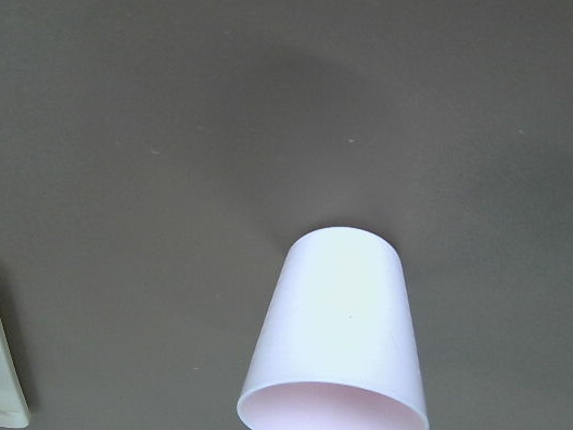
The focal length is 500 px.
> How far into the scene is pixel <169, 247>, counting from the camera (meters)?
approximately 0.273 meters
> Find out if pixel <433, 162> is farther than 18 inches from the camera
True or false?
false
